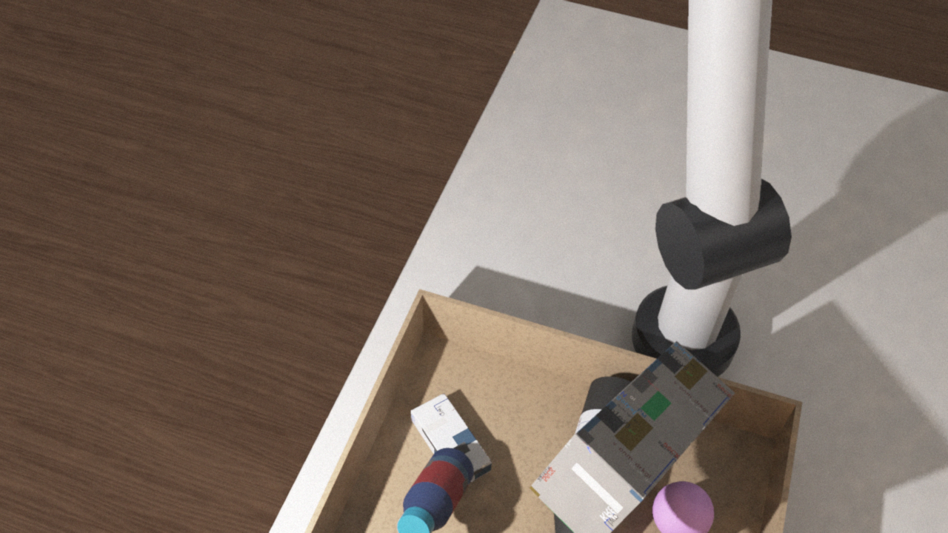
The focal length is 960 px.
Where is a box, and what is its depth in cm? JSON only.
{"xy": [449, 432], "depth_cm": 96.4}
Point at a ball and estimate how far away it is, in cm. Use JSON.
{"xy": [683, 508], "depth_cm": 88.6}
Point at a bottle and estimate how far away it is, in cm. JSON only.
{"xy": [436, 491], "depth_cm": 85.7}
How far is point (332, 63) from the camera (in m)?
2.614
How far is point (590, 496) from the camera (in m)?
0.770
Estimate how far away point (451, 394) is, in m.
1.016
